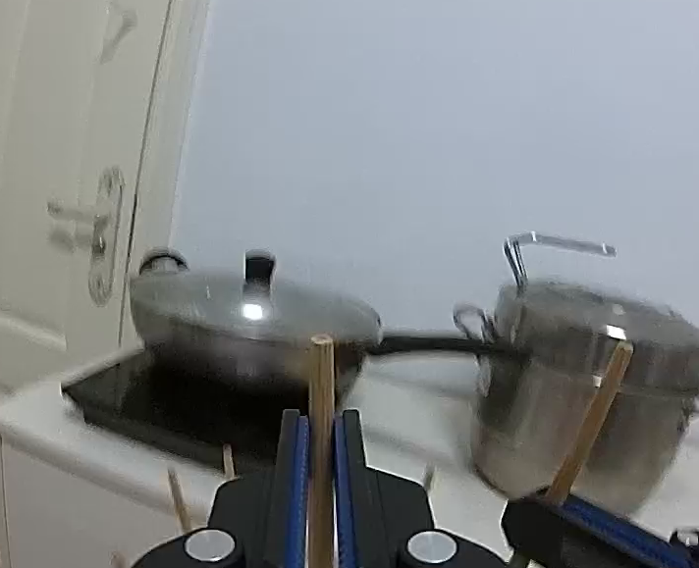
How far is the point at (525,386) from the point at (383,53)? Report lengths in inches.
22.4 in

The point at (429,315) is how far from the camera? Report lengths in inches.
37.7 in

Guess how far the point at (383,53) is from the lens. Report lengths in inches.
36.1 in

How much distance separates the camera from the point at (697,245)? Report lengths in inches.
33.8 in

